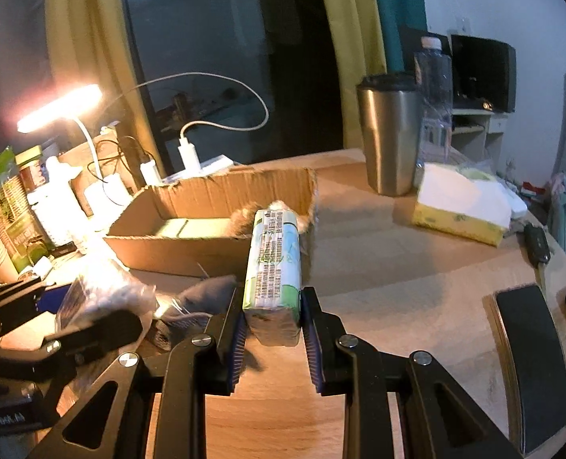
What margin of depth does the spot at pixel (151, 57) have over the spot at pixel (447, 179)? Answer in a sentence.
That's about 0.322 m.

Report the depth value at the spot at pixel (207, 293). Tell me briefly.
0.205 m from the camera.

How far does the camera sit from the spot at pixel (91, 95)? Tell me briefly.
0.247 m or so.

Which of the spot at pixel (167, 372) or the spot at pixel (135, 120) is the shorter distance from the camera? Tell me briefly.
The spot at pixel (167, 372), it seems.

Does the gap between the lens and the spot at pixel (259, 182) exceed 0.24 m?
yep

Between the spot at pixel (259, 182) and the spot at pixel (91, 95), what's the distance? Tell me briefly.
Estimated: 0.303 m.

